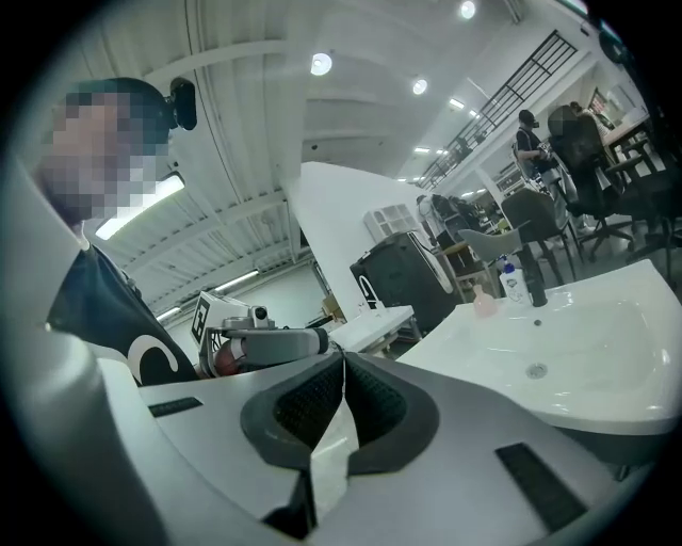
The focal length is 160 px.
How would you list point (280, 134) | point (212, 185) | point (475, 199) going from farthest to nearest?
point (475, 199) → point (212, 185) → point (280, 134)

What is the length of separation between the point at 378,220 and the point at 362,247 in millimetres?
615

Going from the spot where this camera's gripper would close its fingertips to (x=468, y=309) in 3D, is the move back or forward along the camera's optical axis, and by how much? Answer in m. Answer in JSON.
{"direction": "forward", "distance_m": 0.439}

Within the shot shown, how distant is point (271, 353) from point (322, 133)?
4.989 meters

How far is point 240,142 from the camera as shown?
123.9 cm

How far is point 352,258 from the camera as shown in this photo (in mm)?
2681

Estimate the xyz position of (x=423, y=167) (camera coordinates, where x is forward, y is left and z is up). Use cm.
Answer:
(506.8, -301.0, 397.5)

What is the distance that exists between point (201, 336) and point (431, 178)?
7.179 meters

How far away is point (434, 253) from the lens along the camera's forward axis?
167.2 centimetres

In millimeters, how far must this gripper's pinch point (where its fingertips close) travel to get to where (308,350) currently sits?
32

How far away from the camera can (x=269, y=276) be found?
3.928 m

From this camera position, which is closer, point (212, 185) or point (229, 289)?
point (212, 185)

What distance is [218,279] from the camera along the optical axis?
10.513 feet

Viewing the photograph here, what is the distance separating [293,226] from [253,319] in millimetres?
3062

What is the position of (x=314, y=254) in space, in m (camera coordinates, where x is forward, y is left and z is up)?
(1.812, 0.329, 0.217)

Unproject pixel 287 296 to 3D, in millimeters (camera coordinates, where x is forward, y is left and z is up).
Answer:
(3942, 1438, -604)

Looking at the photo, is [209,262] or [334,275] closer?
[334,275]

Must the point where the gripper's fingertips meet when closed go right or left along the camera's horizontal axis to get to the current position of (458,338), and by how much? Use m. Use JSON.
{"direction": "right", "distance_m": 0.376}

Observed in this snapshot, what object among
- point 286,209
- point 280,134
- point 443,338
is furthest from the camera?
point 286,209

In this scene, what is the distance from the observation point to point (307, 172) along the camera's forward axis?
285.6 centimetres

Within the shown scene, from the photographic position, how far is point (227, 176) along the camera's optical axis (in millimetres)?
1524

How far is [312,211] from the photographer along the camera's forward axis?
190.1 centimetres

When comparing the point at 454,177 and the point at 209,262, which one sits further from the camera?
the point at 454,177

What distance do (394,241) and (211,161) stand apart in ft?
6.934

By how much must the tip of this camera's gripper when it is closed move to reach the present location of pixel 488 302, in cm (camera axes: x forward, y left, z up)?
(32.4, -49.6, -4.5)

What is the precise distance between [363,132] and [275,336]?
5.496 metres

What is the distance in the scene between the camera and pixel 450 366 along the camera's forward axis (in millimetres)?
348
